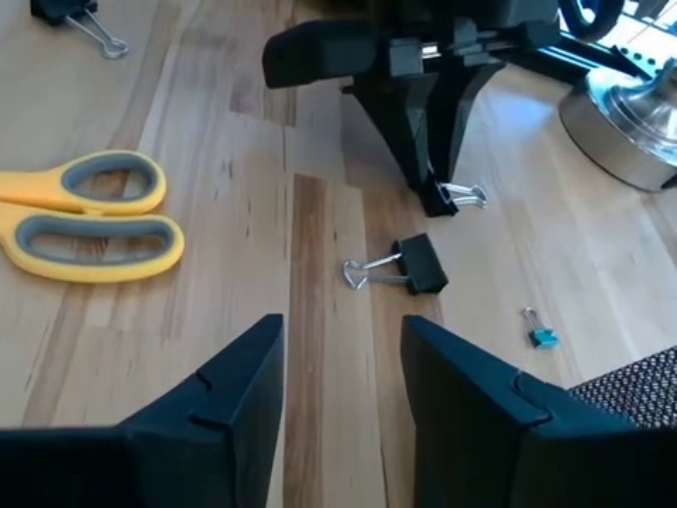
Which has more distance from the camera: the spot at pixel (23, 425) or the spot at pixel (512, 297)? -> The spot at pixel (512, 297).
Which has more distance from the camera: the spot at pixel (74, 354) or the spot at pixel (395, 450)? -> The spot at pixel (395, 450).
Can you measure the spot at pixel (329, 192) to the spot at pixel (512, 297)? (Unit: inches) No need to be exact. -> 5 inches.
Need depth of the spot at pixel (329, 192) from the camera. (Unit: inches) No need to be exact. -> 11 inches.
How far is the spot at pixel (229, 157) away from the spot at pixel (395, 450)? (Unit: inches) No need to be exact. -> 7 inches.
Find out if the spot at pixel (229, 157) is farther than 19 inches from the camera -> No.
